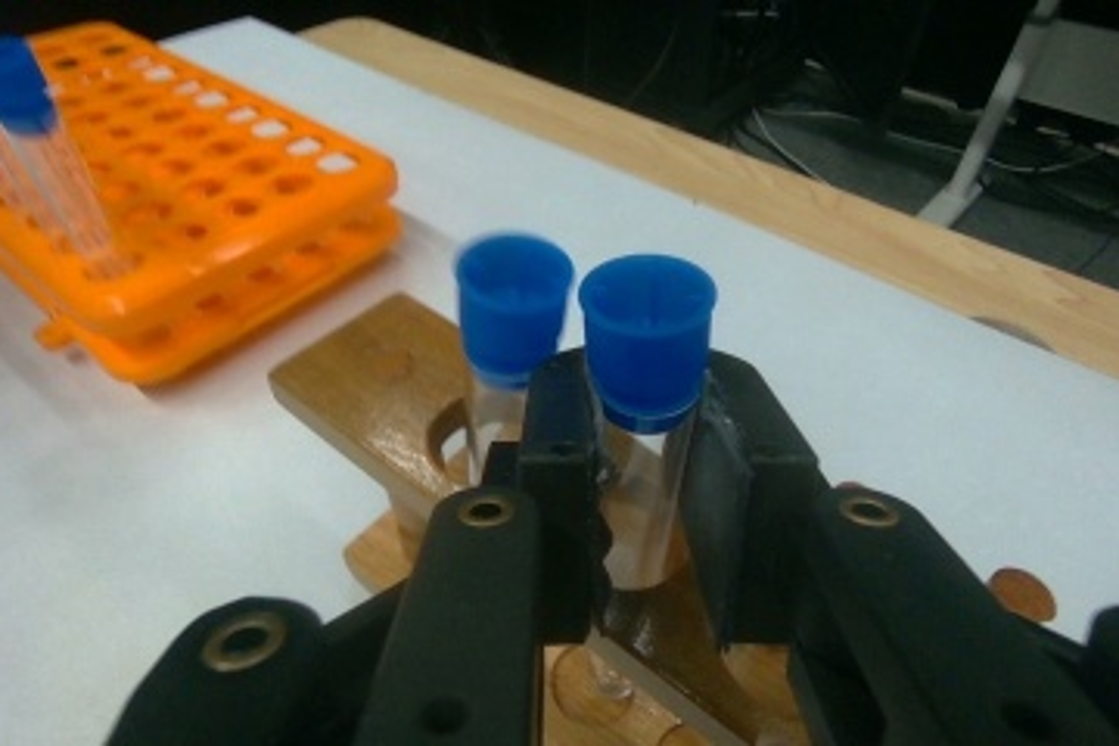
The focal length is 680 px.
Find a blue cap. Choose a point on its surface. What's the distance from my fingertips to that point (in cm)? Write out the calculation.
Where the fingertips would meet: at (624, 411), depth ≈ 11.2 cm
Blue cap: at (648, 290), depth ≈ 7.1 cm
Ahead = object depth - fingertip depth = 7.1 - 11.2 = -4.1 cm
Right of the fingertips ≈ -0.1 cm
Down from the fingertips ≈ -1.5 cm
Straight-line distance = √(ahead² + right² + down²) = √((-4.1)² + (-0.1)² + (-1.5)²) = 4.4 cm
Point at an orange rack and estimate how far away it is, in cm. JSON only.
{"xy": [244, 194], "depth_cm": 25.0}
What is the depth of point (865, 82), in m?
1.543
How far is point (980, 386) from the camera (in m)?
0.252
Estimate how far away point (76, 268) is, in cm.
21.5
